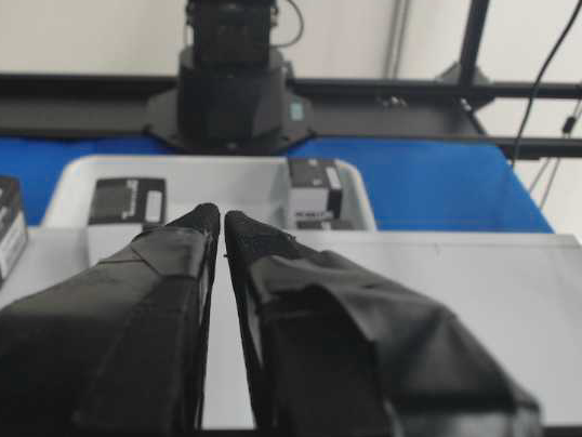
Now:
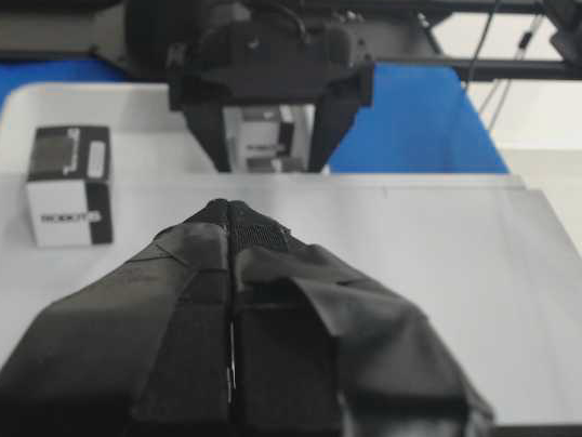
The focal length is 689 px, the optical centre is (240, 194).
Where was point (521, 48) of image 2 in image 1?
[566, 132]
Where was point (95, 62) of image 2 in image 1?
[148, 140]
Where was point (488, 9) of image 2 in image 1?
[529, 93]
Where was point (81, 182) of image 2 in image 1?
[139, 225]
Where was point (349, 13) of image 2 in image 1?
[393, 99]
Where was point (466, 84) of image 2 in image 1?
[512, 162]
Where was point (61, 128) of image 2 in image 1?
[120, 179]
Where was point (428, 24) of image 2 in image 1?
[471, 108]
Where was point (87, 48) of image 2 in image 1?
[141, 127]
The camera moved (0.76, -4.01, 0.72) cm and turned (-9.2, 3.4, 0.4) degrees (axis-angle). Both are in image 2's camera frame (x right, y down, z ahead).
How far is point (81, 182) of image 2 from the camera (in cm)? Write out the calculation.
Same point in image 1: (139, 225)
Lens distortion: small
With the camera's turn undone = (139, 225) rotated by (9.2, -3.4, -0.4) degrees = (96, 115)
Disparity in y = 115 - 182 = -67 px
Pixels from centre = 115 - 194 = -79 px
Depth = (focal length * move down - pixels from centre * move ahead) / disparity = (689 * (-4.01) - (-79) * 0.72) / (-67) = (-2762.89 - (-56.88)) / (-67) = -2706.01 / (-67) = 40.4 cm
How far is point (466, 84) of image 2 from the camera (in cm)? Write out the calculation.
Same point in image 1: (512, 162)
Lens distortion: small
With the camera's turn undone = (512, 162) rotated by (9.2, -3.4, -0.4) degrees = (470, 49)
Disparity in y = 49 - 84 = -35 px
Pixels from centre = 49 - 194 = -145 px
Depth = (focal length * move down - pixels from centre * move ahead) / disparity = (689 * (-4.01) - (-145) * 0.72) / (-35) = (-2762.89 - (-104.4)) / (-35) = -2658.49 / (-35) = 76.0 cm
